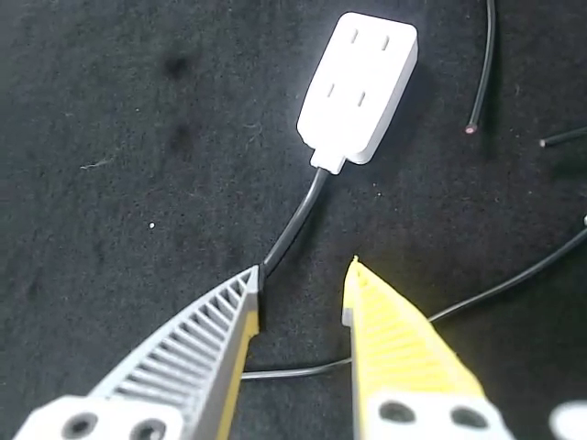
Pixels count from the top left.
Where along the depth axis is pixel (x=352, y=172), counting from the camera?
Estimated at 16cm.
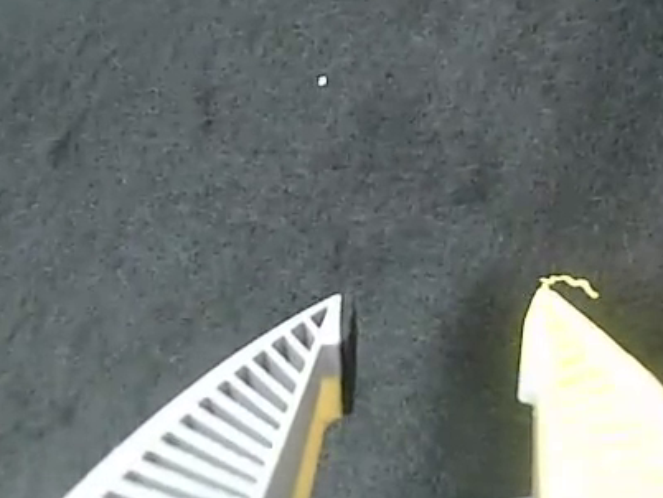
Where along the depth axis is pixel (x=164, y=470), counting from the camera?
Estimated at 9cm.
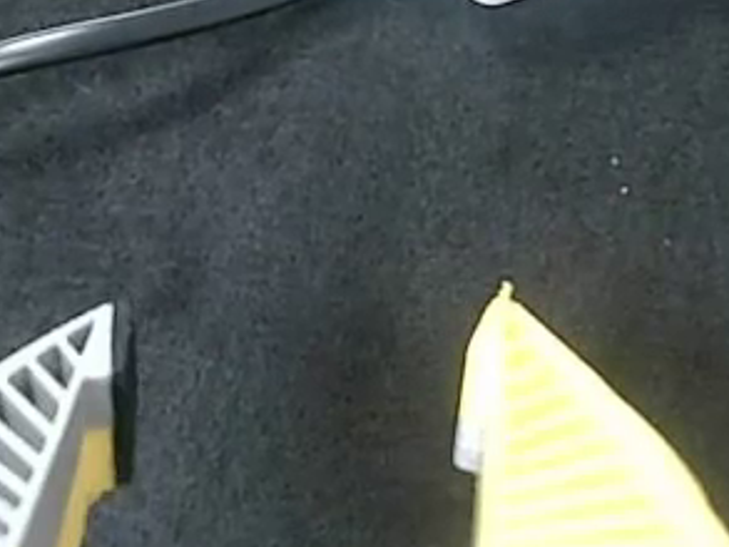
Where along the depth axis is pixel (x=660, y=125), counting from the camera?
Estimated at 16cm.
